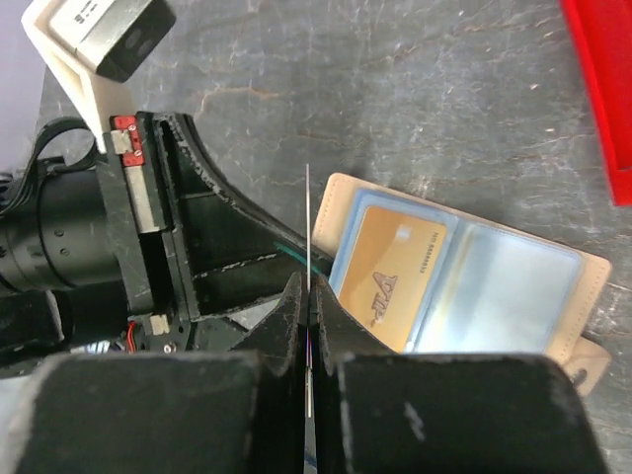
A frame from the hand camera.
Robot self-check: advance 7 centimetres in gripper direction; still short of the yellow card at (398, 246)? No
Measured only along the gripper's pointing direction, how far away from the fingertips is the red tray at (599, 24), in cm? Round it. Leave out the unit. 10
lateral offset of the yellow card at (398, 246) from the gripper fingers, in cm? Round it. right: 5
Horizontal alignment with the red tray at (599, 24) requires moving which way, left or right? right
